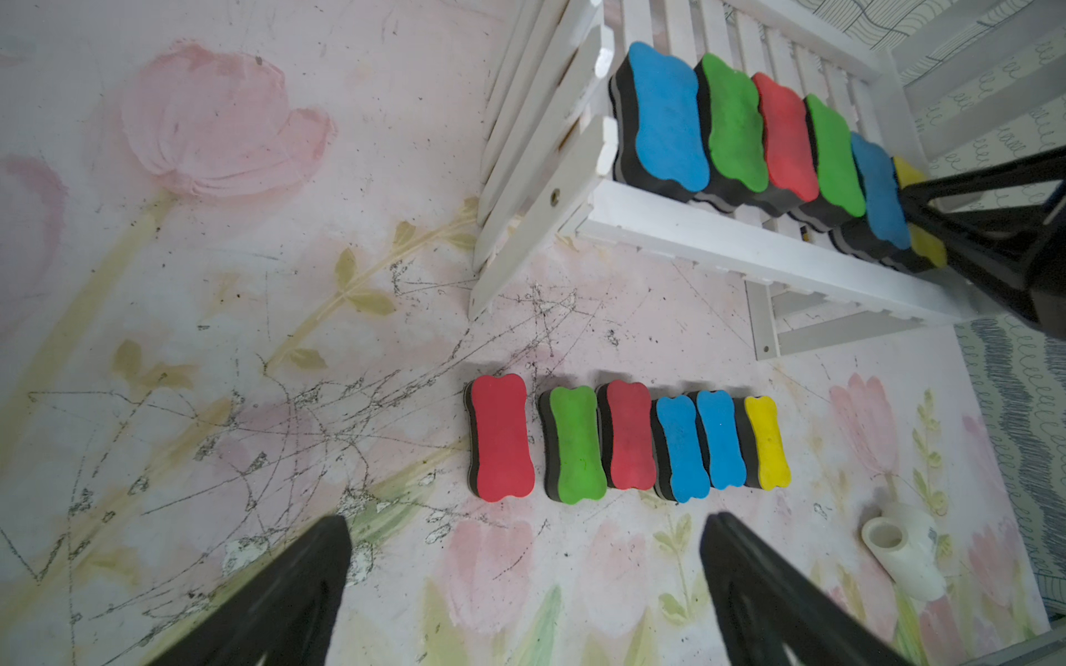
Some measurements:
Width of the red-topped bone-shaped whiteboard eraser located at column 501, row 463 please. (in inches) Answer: 1.4
